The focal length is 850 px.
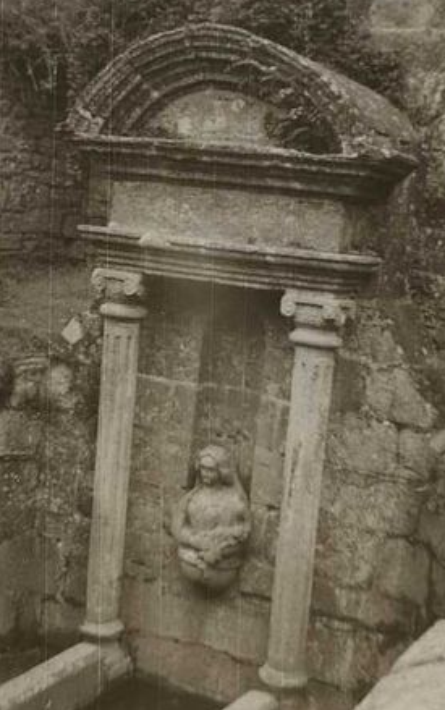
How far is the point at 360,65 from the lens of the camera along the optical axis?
5106mm

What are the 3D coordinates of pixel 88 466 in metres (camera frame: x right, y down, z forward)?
(-0.82, 0.67, 5.23)

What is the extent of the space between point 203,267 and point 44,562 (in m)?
2.19

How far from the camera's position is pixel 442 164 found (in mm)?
5042

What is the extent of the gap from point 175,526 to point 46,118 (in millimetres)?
4547

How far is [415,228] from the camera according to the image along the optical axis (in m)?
5.14

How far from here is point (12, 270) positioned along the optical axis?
25.6 feet

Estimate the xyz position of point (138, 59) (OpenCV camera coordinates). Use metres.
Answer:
(-0.45, -1.58, 4.44)

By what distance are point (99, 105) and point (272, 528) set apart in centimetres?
253

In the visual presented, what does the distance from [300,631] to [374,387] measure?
1319mm

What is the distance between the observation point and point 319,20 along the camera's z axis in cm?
510

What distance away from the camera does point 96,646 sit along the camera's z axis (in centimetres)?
493

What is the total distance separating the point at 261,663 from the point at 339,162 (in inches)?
110

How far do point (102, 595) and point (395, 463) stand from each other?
190 centimetres

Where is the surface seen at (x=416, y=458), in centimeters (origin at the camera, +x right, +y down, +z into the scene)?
(97, 51, 435)

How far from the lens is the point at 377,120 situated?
4269 mm

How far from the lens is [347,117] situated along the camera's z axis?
4.04 metres

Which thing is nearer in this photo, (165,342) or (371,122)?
(371,122)

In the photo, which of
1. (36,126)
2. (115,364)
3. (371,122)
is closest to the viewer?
(371,122)

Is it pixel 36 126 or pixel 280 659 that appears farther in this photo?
pixel 36 126

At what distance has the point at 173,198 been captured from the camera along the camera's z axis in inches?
182

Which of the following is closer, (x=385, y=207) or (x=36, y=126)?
(x=385, y=207)

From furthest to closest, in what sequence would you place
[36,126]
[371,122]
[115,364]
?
1. [36,126]
2. [115,364]
3. [371,122]
